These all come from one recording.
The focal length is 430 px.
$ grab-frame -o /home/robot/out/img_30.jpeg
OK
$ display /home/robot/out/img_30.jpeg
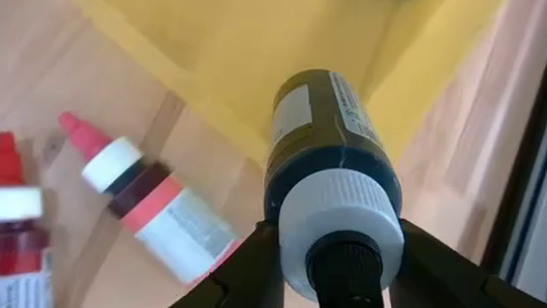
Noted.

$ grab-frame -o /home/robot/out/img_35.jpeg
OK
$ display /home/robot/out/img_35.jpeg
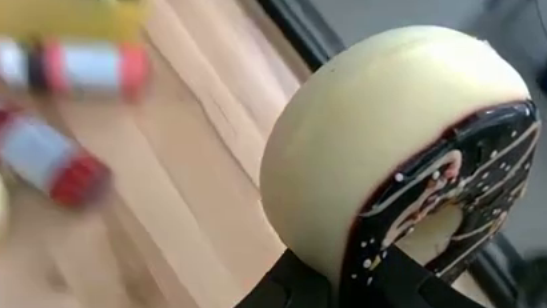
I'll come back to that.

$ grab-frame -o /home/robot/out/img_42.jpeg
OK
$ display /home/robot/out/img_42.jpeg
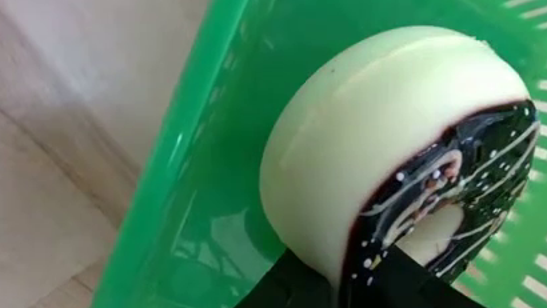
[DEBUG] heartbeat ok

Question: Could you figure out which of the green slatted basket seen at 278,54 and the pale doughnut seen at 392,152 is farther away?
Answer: The green slatted basket

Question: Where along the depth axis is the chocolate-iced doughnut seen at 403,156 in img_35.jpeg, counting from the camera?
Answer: Approx. 2.8 inches

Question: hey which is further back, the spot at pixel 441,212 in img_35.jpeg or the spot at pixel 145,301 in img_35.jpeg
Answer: The spot at pixel 145,301 in img_35.jpeg

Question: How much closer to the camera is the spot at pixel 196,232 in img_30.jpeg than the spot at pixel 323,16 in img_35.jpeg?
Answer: 71.7 inches

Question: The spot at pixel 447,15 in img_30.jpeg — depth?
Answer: Approx. 12.2 inches

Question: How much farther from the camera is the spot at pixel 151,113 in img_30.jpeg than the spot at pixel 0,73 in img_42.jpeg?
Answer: 5.1 inches

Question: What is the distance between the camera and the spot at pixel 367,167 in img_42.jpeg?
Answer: Approx. 2.8 inches

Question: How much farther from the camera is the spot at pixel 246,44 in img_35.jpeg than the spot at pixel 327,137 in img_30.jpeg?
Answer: 12.9 inches

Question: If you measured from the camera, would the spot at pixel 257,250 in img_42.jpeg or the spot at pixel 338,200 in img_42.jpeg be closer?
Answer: The spot at pixel 338,200 in img_42.jpeg

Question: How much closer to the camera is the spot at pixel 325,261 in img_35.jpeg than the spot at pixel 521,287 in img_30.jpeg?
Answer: 8.5 inches

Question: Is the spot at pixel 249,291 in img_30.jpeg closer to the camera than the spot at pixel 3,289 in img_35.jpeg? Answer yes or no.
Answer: Yes

